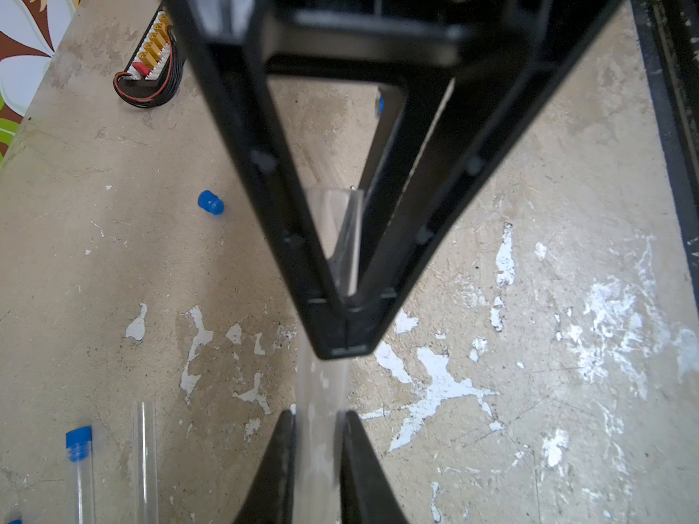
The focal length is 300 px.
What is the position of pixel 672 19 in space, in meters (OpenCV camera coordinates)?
(0.244, -0.174, 0.256)

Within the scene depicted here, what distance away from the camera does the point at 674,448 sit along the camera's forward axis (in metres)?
0.17

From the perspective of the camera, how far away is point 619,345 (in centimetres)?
18.7

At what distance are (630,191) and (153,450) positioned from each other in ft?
1.21

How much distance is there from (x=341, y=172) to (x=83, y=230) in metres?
0.28

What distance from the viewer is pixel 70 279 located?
0.28 m

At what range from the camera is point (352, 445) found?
0.243ft

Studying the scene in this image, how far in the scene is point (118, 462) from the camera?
214 millimetres

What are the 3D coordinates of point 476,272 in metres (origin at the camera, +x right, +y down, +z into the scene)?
(0.083, 0.006, 0.212)

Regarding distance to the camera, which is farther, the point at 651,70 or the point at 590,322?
the point at 651,70

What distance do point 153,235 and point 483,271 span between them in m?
0.29

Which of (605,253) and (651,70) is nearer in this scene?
(605,253)

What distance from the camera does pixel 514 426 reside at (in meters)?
0.18

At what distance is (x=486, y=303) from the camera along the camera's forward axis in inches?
8.07

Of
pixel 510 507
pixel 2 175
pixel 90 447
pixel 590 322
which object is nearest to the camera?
pixel 510 507

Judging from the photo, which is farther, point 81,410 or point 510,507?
point 81,410

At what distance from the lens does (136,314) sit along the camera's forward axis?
25.1 centimetres

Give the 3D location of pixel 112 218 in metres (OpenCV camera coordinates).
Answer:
(-0.250, -0.044, 0.291)

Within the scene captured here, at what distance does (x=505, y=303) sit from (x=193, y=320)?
230mm

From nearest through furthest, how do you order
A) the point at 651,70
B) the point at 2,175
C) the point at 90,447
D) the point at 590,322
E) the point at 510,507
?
the point at 510,507
the point at 590,322
the point at 90,447
the point at 651,70
the point at 2,175

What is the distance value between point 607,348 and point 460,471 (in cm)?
10.6

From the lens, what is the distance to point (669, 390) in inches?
6.98

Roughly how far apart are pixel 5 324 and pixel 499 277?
46.1cm
